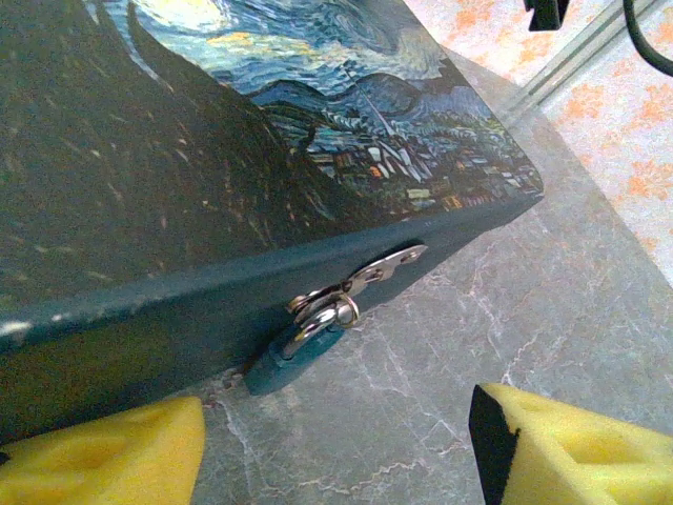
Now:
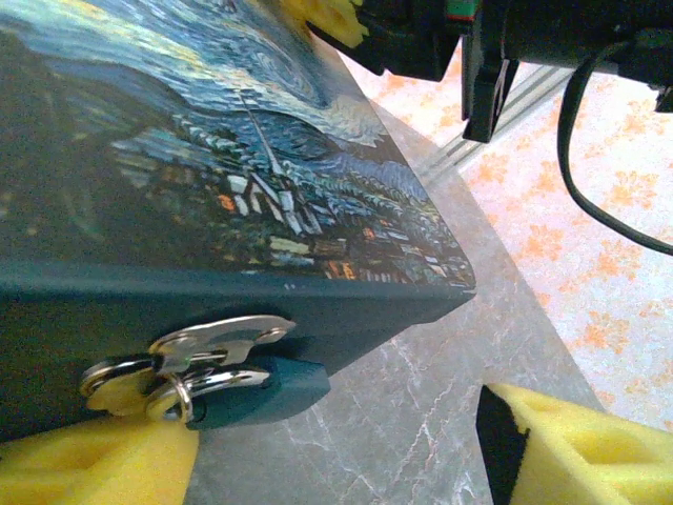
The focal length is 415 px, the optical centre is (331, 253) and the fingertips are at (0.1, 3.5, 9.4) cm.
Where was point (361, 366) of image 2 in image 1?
[438, 317]
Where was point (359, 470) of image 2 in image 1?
[439, 415]
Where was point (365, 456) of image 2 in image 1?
[445, 402]
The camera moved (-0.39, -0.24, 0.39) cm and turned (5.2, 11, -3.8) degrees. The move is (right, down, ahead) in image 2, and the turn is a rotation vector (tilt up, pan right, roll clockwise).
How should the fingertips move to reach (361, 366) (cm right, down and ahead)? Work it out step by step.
In image 1: (438, 317)
Lens distortion: small
Without the rotation = (438, 317) rotated by (-5.2, -11, 3.8) degrees = (352, 358)
Disparity in x = 352 − 361 = -9 px, too small to triangulate
Depth ≈ 18.9 cm
Right of the camera = (x − centre x) × depth ÷ focal length = (361 − 331) × 18.9 ÷ 415 = 1.4 cm
Down from the camera = (y − centre y) × depth ÷ focal length = (366 − 253) × 18.9 ÷ 415 = 5.1 cm
From the fingertips = (right, down, depth) − fingertips = (1.4, 5.1, 18.9) − (0.1, 3.5, 9.4) = (1.3, 1.6, 9.5) cm
Between the fingers? no
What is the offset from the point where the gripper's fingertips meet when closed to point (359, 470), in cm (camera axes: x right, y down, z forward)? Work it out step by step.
In image 1: (439, 415)
Lens distortion: small, but there's too little parallax to triangulate reliably
Depth ≈ 15.4 cm
Right of the camera = (x − centre x) × depth ÷ focal length = (359 − 331) × 15.4 ÷ 415 = 1.0 cm
Down from the camera = (y − centre y) × depth ÷ focal length = (470 − 253) × 15.4 ÷ 415 = 8.1 cm
From the fingertips = (right, down, depth) − fingertips = (1.0, 8.1, 15.4) − (0.1, 3.5, 9.4) = (0.9, 4.6, 6.0) cm
Between the fingers? no
